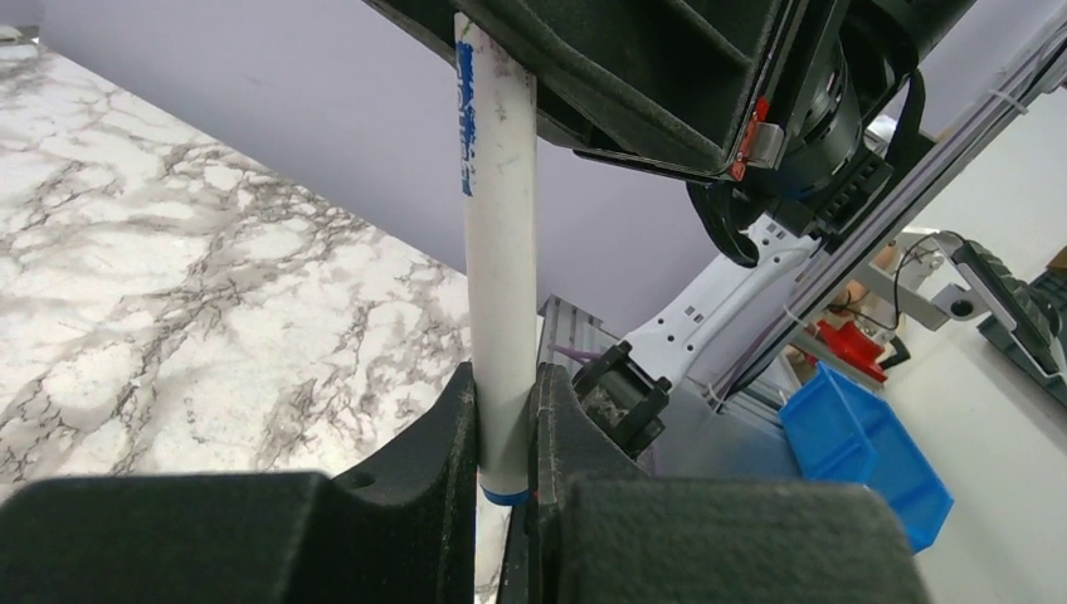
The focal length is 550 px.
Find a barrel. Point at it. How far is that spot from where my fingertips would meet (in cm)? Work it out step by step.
Where the fingertips would meet: at (511, 376), depth ≈ 14.9 cm
Barrel: at (498, 252), depth ≈ 11.0 cm
Ahead = object depth − fingertip depth = 11.0 − 14.9 = -3.9 cm
Right of the fingertips ≈ -0.1 cm
Down from the fingertips ≈ -3.0 cm
Straight-line distance = √(ahead² + right² + down²) = √((-3.9)² + (-0.1)² + (-3.0)²) = 4.9 cm
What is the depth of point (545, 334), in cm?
74.0
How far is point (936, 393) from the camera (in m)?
2.39
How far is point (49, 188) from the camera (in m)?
0.49
